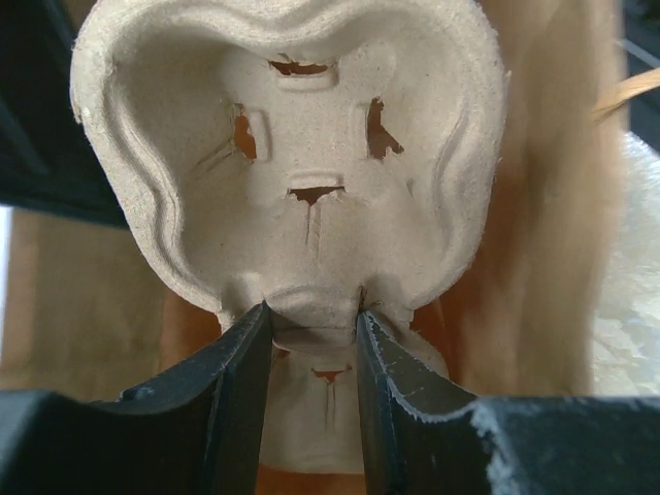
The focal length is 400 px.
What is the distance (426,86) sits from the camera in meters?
0.103

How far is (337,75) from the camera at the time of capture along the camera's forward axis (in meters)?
0.116

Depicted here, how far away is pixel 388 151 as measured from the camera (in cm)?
12.9

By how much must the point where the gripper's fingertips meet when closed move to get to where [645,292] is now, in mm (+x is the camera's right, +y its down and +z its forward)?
(206, 2, 107)

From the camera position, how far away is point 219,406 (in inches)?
2.98

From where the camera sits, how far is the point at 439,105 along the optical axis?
10.1cm

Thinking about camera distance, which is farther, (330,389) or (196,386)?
(330,389)

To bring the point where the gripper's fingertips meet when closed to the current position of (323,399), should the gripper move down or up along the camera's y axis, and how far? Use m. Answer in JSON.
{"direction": "down", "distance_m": 0.034}

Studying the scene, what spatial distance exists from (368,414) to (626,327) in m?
0.242

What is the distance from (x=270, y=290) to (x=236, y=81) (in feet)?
0.217

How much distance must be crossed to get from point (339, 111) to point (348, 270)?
5.1 centimetres

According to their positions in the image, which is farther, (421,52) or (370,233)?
(370,233)

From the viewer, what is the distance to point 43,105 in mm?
101

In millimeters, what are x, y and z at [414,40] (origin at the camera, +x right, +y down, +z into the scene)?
(18, -50, 95)

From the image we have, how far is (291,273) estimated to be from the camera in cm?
13.5

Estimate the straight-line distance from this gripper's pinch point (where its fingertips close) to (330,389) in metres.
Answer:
0.031

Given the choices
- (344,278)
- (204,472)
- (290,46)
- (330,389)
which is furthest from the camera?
(330,389)

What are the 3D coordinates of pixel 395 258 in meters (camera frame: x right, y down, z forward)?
(0.019, 0.002, 0.133)

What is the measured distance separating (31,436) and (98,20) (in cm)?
8.7

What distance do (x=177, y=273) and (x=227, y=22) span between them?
0.074 meters

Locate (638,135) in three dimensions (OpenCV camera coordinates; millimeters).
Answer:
(201, -77, 264)

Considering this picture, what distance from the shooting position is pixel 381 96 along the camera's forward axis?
0.119 meters

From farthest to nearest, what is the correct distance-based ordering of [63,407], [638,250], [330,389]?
[638,250] → [330,389] → [63,407]

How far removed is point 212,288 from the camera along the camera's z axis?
13.1 centimetres

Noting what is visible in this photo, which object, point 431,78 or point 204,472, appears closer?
point 204,472

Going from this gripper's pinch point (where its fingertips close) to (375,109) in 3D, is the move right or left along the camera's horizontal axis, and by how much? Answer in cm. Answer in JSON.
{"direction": "right", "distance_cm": 2.0}

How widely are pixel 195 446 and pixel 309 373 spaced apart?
9.6 cm
